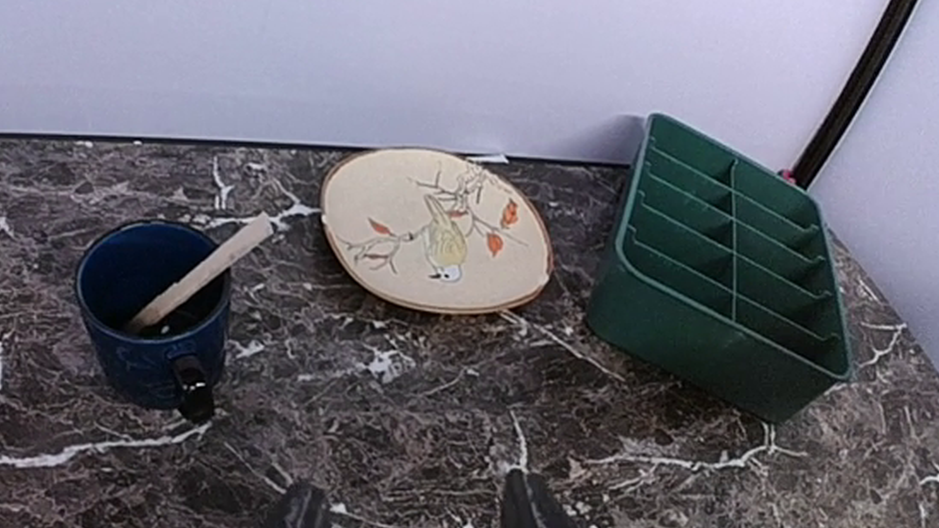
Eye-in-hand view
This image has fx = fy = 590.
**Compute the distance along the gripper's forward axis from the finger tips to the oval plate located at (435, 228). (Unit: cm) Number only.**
38.3

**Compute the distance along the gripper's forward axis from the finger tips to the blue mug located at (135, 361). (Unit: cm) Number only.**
16.0

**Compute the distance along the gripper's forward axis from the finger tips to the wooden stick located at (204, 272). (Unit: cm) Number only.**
21.2

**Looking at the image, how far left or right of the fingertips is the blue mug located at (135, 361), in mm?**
left: 144

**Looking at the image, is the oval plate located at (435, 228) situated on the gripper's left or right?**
right

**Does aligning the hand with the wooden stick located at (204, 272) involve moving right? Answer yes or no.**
No

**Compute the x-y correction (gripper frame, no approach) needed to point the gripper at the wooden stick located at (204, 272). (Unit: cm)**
left: 11.5; down: 8.7

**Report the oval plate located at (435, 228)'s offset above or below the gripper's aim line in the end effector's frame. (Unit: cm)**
down: 14.6

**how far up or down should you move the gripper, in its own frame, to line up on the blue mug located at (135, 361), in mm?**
down: 112

